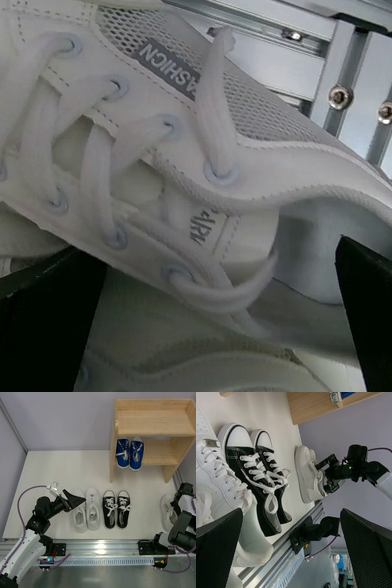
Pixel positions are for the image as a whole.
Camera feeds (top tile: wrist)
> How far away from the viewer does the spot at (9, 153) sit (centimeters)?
Approximately 11.0 cm
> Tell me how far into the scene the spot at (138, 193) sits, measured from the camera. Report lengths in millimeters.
Approximately 107 mm
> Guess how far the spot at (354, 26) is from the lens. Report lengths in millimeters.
Approximately 185 mm
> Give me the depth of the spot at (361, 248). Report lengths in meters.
Approximately 0.125 m
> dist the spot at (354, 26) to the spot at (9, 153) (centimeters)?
Approximately 16.7 cm
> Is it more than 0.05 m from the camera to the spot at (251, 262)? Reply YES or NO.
YES
